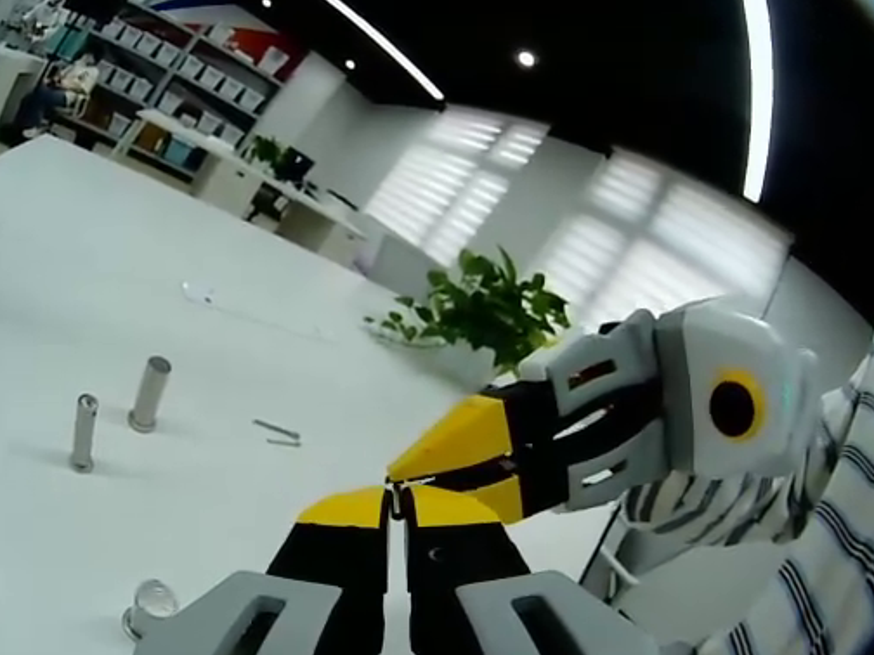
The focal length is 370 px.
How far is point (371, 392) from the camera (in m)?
0.588
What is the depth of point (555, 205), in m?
2.719
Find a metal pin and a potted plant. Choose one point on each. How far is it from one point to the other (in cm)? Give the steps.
Metal pin: pixel (144, 415), depth ~ 23.4 cm
Potted plant: pixel (491, 314), depth ~ 87.9 cm
Gap across the image ~ 45.0 cm
Depth gap = 87.9 - 23.4 = 64.5 cm
Total distance = sqrt(gap across the image**2 + depth gap**2) = sqrt(45.0**2 + 64.5**2) = 78.6 cm
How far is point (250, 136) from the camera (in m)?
4.320
